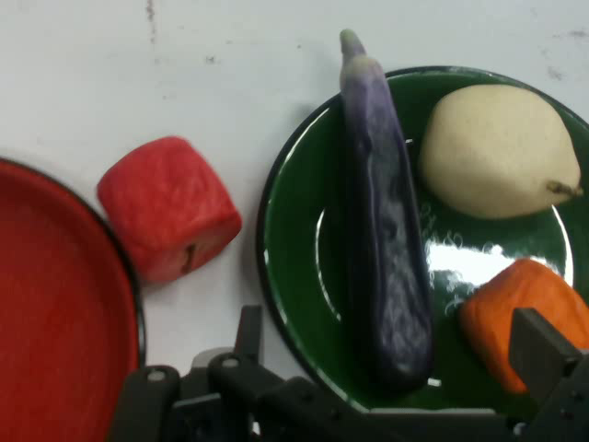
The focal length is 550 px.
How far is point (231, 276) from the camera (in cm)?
33.1
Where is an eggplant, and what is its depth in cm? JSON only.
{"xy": [387, 230], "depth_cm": 28.5}
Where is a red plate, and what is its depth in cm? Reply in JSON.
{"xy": [55, 321], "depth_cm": 31.2}
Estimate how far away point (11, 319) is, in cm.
31.3
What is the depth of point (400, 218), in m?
0.287
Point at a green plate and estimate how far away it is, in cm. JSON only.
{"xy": [294, 240], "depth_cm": 31.7}
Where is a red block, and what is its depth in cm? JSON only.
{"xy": [167, 207], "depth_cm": 27.9}
